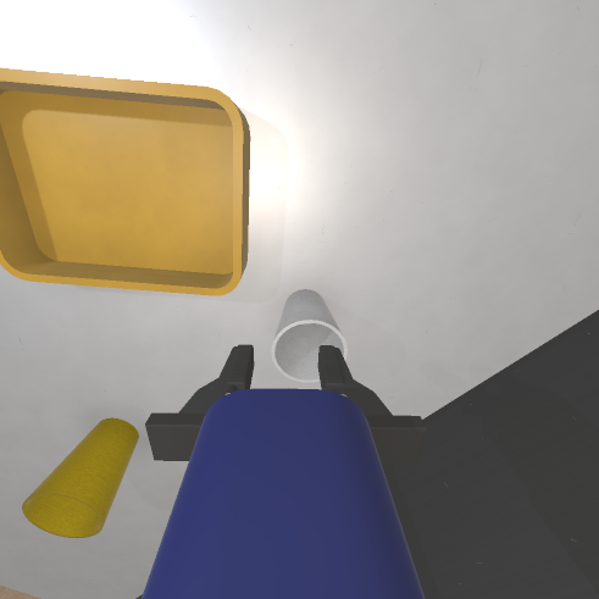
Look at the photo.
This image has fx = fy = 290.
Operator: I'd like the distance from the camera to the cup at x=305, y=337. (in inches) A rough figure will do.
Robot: 12 inches from the camera.
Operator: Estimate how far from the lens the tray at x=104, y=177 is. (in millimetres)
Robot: Roughly 255 millimetres.
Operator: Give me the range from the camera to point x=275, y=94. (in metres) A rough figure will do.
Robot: 0.24 metres from the camera.
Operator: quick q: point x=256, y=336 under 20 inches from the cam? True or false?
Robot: true
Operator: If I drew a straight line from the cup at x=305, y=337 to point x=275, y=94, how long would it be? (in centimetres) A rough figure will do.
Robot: The distance is about 22 centimetres.
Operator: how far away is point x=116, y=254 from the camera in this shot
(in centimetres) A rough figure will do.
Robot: 29 centimetres, roughly.
